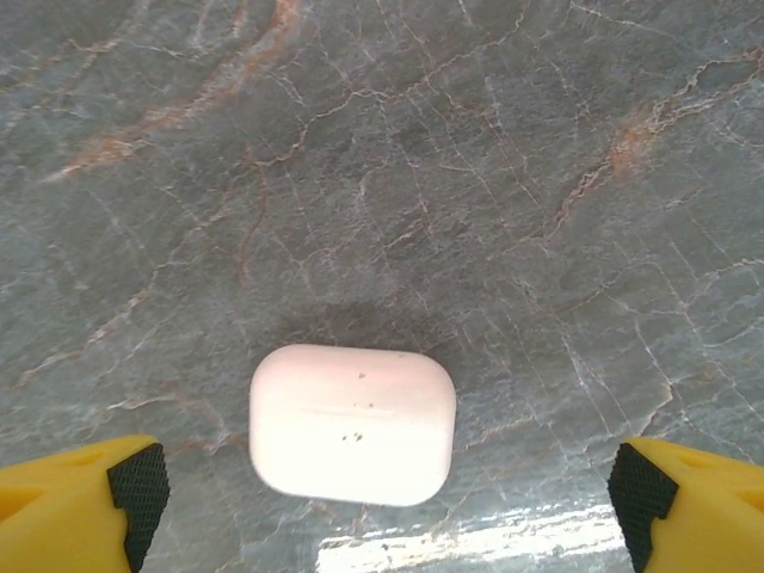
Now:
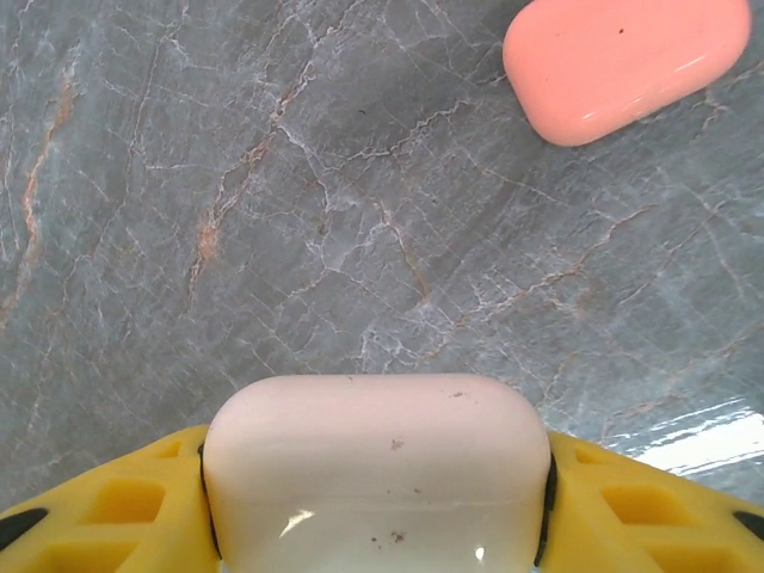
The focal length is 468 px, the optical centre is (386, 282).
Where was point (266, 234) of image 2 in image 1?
[738, 169]
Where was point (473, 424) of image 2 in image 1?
moved
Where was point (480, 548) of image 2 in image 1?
moved
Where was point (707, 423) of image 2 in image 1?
out of view
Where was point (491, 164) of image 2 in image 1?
out of view
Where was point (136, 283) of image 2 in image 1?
[464, 165]
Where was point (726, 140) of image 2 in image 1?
out of view
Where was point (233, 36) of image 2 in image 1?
out of view
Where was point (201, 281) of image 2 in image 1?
[591, 198]
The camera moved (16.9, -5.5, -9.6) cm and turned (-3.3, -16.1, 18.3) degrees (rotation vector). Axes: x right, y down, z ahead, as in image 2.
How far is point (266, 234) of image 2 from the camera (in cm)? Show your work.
In image 1: (738, 169)
Lens distortion: small
Corrected for the turn = (738, 169) rotated by (3.3, 16.1, -18.3) degrees = (934, -67)
Parallax in x = 934 - 266 = 668 px
Pixels from centre = 934 - 386 = 548 px
Depth = (focal length * move right - pixels from centre * move ahead) / parallax = (468 * 16.9 - 548 * (-9.6)) / 668 = (7909.2 - (-5260.8)) / 668 = 13170 / 668 = 19.7 cm
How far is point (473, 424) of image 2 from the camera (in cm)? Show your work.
In image 1: it moved, so can't triangulate
Depth: about 7.0 cm
